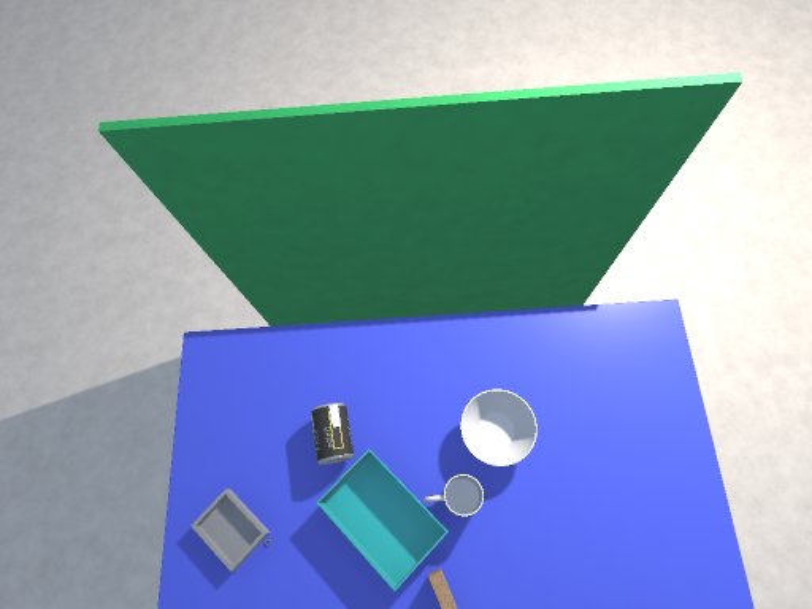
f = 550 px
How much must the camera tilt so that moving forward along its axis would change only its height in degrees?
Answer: About 21°
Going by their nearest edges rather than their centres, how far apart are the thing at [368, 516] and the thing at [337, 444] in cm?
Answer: About 1.5 cm
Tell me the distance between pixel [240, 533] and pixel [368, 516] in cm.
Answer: About 25.8 cm
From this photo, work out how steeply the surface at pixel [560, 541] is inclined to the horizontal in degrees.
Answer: About 0°
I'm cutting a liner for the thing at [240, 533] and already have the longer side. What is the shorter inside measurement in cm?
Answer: About 7.9 cm
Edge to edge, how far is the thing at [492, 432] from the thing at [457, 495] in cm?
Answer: About 3.7 cm
